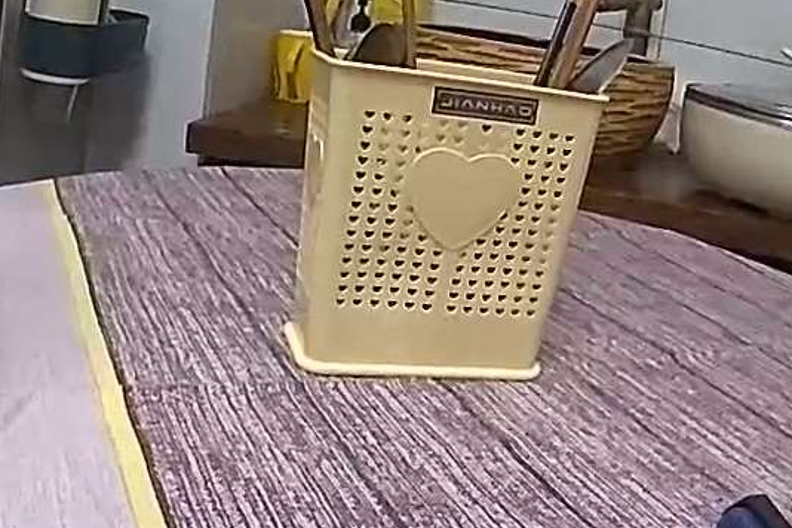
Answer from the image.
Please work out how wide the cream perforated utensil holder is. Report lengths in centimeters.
Approx. 13.6 cm
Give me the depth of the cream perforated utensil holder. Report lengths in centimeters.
Approx. 42.8 cm
